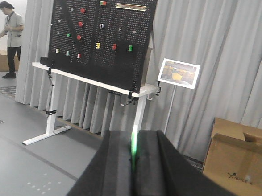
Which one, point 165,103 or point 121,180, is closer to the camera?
point 121,180

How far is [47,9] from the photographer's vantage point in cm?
289.6

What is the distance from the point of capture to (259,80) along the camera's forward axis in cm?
195.7

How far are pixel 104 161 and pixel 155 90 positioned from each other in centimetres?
194.4

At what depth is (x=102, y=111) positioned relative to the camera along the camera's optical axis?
2.662 m

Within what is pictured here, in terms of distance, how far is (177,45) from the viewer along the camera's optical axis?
2.169 m

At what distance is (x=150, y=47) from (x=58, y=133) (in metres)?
1.516

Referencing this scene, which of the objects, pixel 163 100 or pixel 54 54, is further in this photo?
pixel 163 100

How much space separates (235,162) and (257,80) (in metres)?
0.827

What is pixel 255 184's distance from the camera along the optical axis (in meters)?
1.532

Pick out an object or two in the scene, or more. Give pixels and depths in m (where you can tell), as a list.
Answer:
- green spoon (134, 145): 0.097 m
- person (10, 37)

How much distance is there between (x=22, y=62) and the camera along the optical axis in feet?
10.371

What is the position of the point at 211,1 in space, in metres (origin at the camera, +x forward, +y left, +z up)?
(1.968, -0.727, 0.876)

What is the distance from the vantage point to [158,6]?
218.8 centimetres

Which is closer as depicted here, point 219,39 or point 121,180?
point 121,180

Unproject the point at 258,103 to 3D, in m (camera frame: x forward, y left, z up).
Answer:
(2.018, -1.158, -0.054)

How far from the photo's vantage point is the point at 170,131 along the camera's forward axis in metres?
2.301

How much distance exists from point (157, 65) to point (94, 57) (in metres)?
0.640
